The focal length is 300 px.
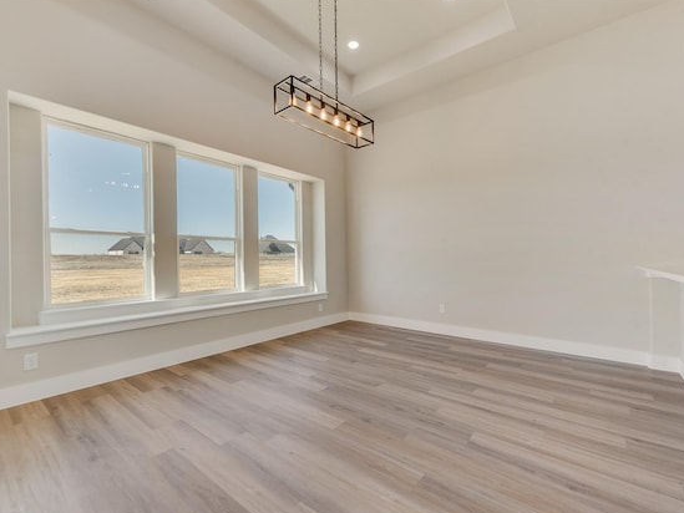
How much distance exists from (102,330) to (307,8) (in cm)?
393

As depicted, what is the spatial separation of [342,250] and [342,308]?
1038 mm

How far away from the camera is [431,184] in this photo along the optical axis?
15.0 ft

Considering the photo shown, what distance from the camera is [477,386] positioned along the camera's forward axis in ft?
8.77

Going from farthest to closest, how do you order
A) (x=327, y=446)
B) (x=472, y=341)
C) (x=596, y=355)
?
(x=472, y=341)
(x=596, y=355)
(x=327, y=446)

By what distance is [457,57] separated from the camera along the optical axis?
12.5 ft

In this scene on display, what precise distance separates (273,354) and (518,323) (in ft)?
10.1

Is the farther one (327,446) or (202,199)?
(202,199)

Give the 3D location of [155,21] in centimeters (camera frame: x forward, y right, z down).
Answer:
(318, -195, -245)

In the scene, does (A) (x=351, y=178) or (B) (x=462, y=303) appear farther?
(A) (x=351, y=178)

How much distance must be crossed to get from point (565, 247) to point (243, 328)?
4035mm

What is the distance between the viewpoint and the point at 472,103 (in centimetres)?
417

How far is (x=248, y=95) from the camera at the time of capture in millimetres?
4040

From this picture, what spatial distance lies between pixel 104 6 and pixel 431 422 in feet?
15.0

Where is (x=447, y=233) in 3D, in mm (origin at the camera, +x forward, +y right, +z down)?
(4432, 1534, -333)

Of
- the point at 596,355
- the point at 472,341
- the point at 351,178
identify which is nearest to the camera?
the point at 596,355

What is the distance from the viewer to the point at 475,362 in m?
3.26

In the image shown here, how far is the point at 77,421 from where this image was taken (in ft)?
6.96

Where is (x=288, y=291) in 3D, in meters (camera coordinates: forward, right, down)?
(4.92, -0.87, 0.58)

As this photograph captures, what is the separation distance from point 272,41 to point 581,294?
4.57 meters

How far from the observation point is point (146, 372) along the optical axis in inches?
119

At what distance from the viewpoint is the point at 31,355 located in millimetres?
2438

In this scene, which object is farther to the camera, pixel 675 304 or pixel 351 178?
pixel 351 178
